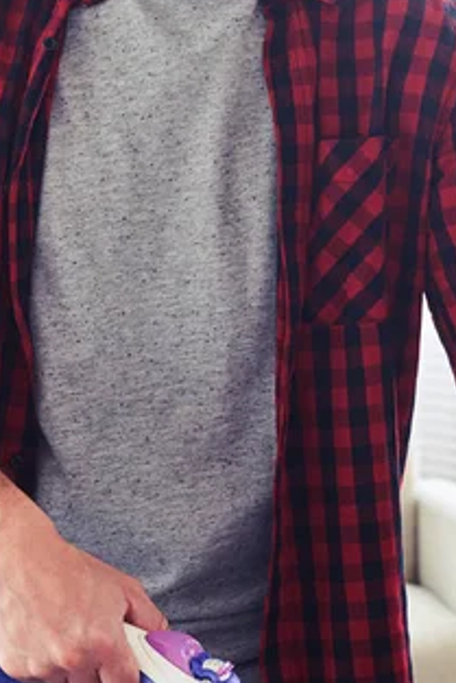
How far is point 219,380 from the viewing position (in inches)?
50.8

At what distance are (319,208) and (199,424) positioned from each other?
194 mm

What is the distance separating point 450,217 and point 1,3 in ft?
1.32

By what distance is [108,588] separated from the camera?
3.50ft

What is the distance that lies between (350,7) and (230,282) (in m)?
0.25

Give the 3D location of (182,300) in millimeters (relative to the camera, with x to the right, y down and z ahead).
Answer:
(-35, -32, 1289)

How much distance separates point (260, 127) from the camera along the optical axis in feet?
4.35

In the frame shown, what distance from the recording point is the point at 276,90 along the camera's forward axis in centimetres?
131

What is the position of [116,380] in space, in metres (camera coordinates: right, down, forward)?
(-0.09, 0.03, 1.30)

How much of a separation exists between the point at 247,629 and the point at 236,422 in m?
0.17

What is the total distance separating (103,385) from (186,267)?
113 millimetres

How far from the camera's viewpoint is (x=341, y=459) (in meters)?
1.32

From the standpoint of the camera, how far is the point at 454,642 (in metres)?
2.69

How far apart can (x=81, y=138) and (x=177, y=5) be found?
0.14 meters

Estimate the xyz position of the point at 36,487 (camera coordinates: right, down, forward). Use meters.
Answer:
(-0.15, 0.12, 1.34)

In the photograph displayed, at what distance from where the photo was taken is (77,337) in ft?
4.28

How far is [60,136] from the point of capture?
1.32 m

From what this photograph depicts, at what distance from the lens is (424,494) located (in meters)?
2.95
